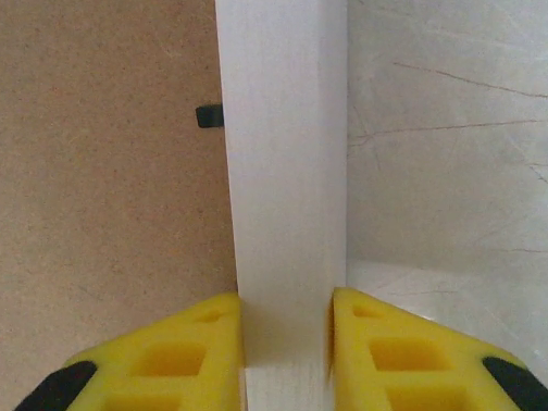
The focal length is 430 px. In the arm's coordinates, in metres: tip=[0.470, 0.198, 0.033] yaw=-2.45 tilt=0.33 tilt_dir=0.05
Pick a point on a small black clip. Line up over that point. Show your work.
Small black clip: at (210, 116)
Spot straight below the gripper: (283, 314)
Offset right in the image ~ -0.022 m
Offset up in the image ~ 0.040 m
Image right, in the arm's axes = (cos(yaw), sin(yaw)) = (cos(-2.45), sin(-2.45)) = (-0.770, -0.638)
Image up, in the arm's axes = (-sin(yaw), cos(yaw)) = (0.638, -0.770)
Move = offset right * image right + offset up * image up = -0.022 * (-0.770, -0.638) + 0.040 * (0.638, -0.770) = (0.042, -0.017) m
Target = tip + move = (0.470, 0.198) + (0.042, -0.017) = (0.512, 0.181) m
Distance to move = sqrt(0.042**2 + (-0.017)**2) = 0.045 m
Lined up to begin with (within 0.02 m)? 0.045 >= 0.02, so no
